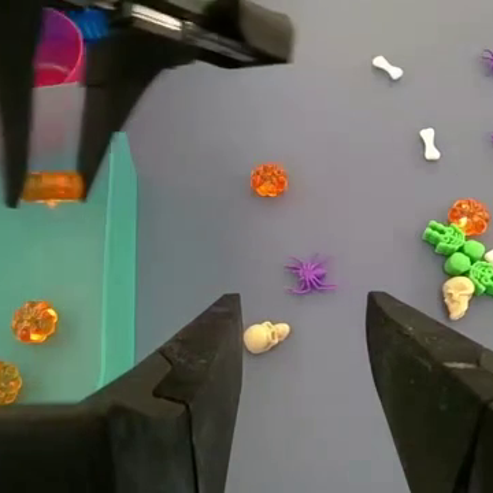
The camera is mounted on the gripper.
[request] In pixel coordinates, is x of the purple spider minus x of the white skull positive or negative?
[reply] negative
[request] If the purple spider is struck on the side facing toward the white skull, which way does it get knocked from the camera's view, left or right?
[reply] left
